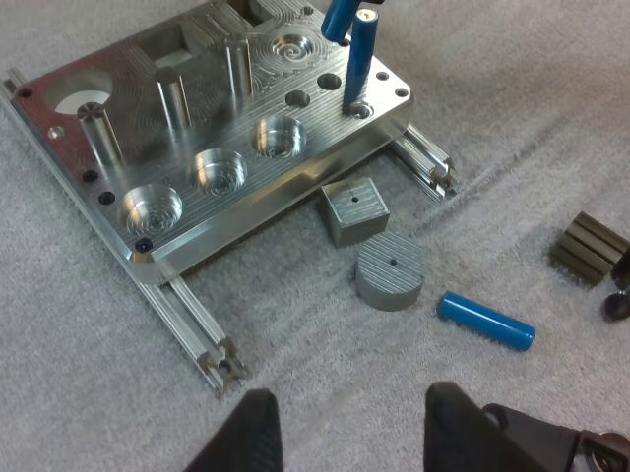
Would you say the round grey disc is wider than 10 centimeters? No.
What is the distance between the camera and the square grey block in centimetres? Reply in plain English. Close to 41.8 centimeters.
